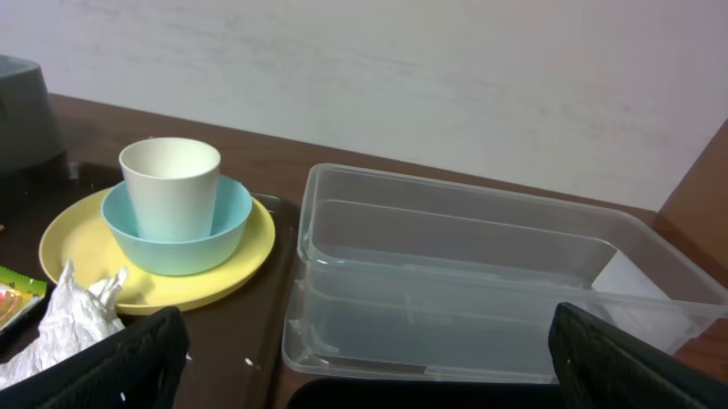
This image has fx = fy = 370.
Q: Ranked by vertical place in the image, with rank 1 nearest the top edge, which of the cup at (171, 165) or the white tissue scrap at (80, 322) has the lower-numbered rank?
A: the cup
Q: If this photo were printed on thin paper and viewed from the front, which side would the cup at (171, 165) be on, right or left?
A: left
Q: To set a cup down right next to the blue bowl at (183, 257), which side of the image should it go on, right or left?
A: left
